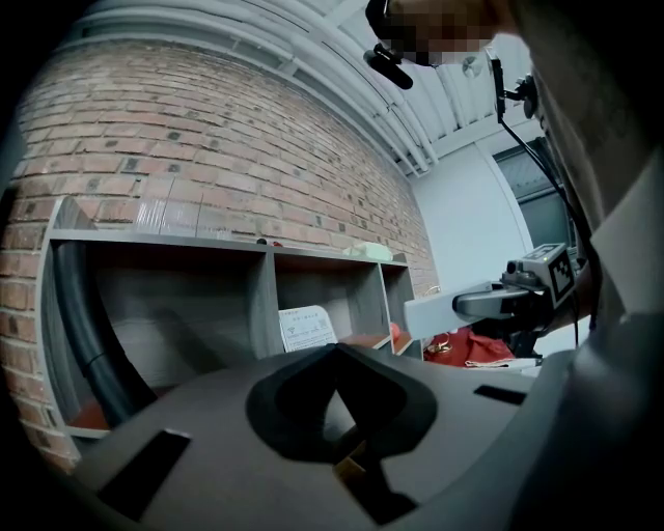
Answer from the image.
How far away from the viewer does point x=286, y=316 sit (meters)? 0.296 m.
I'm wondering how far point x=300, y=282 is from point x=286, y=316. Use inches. 4.5 in.
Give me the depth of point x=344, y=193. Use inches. 26.0 in.
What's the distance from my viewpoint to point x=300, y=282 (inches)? 15.5 in.
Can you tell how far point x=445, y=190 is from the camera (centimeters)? 161.8 cm.
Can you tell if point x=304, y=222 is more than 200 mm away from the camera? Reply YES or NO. YES.
